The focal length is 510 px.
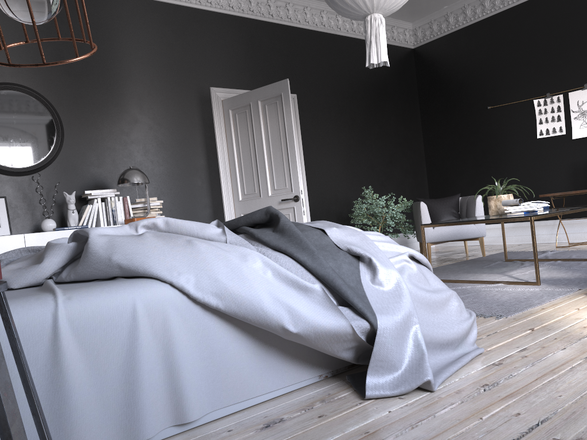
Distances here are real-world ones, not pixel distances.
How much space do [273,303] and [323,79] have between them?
621 centimetres

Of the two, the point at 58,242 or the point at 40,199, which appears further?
the point at 40,199

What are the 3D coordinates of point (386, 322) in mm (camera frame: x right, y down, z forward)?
(375, 375, 2058)

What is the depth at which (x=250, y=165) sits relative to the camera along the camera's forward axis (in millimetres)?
6352

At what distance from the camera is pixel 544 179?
740cm

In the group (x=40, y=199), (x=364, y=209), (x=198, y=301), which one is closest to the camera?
(x=198, y=301)

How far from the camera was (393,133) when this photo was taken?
8.53 m

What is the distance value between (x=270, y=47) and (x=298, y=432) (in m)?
6.20

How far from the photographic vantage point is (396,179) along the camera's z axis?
8518mm

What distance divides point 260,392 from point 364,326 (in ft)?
1.66

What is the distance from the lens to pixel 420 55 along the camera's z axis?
8.87m

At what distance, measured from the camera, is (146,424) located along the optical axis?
1761 mm

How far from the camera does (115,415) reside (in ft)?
5.66

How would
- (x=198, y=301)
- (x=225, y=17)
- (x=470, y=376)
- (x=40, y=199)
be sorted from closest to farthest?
(x=198, y=301), (x=470, y=376), (x=40, y=199), (x=225, y=17)

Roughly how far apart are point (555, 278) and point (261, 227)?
9.74 feet

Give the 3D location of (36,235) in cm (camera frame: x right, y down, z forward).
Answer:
(-228, 5, 452)

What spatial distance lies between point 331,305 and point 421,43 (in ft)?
26.0

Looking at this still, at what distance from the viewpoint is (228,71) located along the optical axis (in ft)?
21.7

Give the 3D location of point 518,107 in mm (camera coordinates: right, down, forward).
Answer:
(3366, -1837, 7604)

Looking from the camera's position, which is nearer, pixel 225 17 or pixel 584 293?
pixel 584 293

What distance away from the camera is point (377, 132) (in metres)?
8.29

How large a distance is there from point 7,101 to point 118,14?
1.64 m
